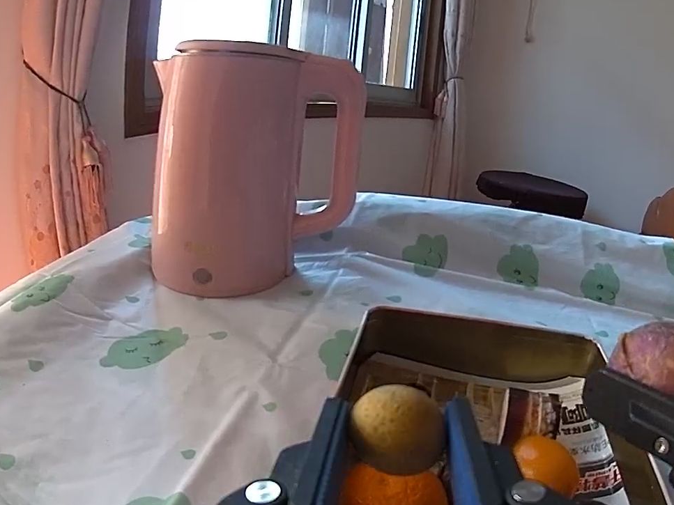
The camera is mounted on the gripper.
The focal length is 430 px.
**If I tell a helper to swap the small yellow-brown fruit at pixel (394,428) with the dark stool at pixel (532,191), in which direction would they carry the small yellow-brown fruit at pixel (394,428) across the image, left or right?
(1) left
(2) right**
(2) right

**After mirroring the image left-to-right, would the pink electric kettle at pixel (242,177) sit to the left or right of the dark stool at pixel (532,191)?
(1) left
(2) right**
(2) right

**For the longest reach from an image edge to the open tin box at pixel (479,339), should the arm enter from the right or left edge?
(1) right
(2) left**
(2) left

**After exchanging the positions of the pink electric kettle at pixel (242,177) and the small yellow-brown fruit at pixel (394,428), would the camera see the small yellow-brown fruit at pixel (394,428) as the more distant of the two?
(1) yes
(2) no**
(1) yes

